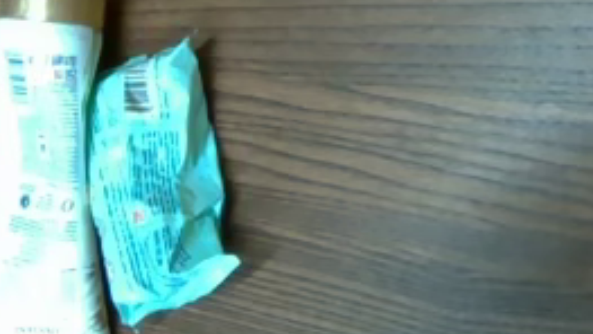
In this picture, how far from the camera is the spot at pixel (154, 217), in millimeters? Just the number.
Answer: 331
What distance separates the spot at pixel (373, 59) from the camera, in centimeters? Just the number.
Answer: 32.6
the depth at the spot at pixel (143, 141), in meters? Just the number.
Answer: 0.339
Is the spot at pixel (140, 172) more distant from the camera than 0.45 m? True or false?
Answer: false
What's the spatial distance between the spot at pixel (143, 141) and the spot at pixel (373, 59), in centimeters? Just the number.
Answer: 11.1
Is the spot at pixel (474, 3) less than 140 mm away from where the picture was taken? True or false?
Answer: false
